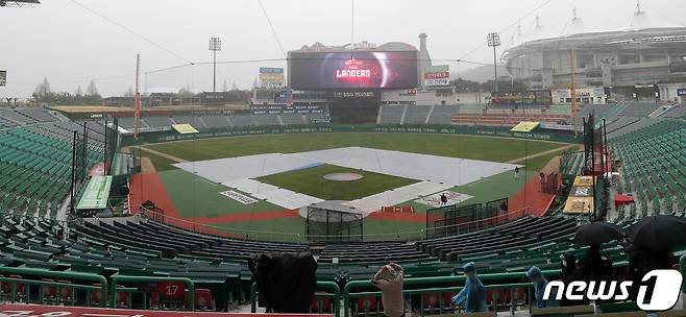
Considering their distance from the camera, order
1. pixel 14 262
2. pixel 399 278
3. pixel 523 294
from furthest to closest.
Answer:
pixel 14 262
pixel 523 294
pixel 399 278

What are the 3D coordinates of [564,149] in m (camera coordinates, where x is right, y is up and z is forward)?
(21.33, 0.85, 47.16)

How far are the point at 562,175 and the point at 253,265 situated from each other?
2640cm

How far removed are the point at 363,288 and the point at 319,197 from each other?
19.7 meters

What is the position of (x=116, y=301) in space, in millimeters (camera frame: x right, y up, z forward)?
(-3130, -1979, 6762)

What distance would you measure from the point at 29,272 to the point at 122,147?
163 ft

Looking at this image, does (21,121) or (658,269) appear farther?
(21,121)

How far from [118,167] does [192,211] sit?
1334 cm

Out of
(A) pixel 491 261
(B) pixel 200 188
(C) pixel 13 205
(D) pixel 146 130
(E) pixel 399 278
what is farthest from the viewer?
(D) pixel 146 130

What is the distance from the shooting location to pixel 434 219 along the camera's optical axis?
2172 centimetres

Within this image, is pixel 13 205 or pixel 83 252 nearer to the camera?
pixel 83 252

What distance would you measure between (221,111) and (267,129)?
13116 mm

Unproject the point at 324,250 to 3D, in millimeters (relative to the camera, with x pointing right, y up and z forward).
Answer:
(-568, -2874, 15258)

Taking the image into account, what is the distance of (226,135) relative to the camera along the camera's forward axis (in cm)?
6731

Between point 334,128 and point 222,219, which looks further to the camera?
point 334,128

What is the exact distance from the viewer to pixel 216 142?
5966 centimetres

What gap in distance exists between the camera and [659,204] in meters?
18.3

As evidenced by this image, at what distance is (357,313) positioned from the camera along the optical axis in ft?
22.1

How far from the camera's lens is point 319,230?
19844mm

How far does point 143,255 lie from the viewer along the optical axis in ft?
38.7

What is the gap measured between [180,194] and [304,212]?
949cm

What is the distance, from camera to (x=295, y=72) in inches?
3017

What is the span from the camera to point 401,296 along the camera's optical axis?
214 inches
